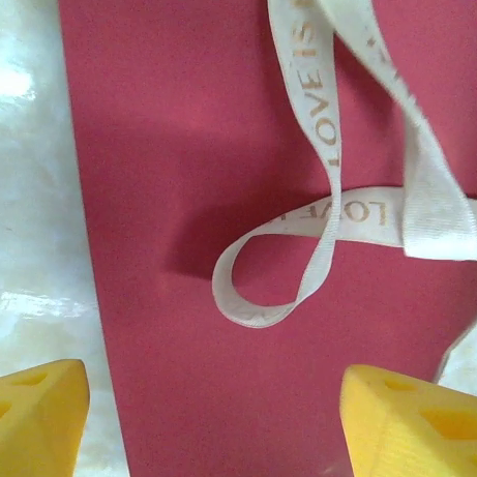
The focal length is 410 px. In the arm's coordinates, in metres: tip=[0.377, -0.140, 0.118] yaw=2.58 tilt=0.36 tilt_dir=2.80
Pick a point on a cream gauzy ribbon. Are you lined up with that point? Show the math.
Cream gauzy ribbon: pixel (424, 217)
Going straight down, the gripper lands at: (149, 254)
Gap right in the image: about 0.097 m
Gap up in the image: about 0.017 m
Image right, in the arm's axes = (cos(yaw), sin(yaw)) = (cos(2.58), sin(2.58)) = (-0.846, 0.533)
Image up, in the arm's axes = (-sin(yaw), cos(yaw)) = (-0.533, -0.846)
Move = gap right * image right + gap up * image up = 0.097 * (-0.846, 0.533) + 0.017 * (-0.533, -0.846) = (-0.091, 0.037) m
New position = tip + move = (0.377, -0.140) + (-0.091, 0.037) = (0.286, -0.103) m
Distance to move = sqrt((-0.091)^2 + 0.037^2) = 0.098 m
Lined up (within 0.02 m)? 0.098 >= 0.02, so no
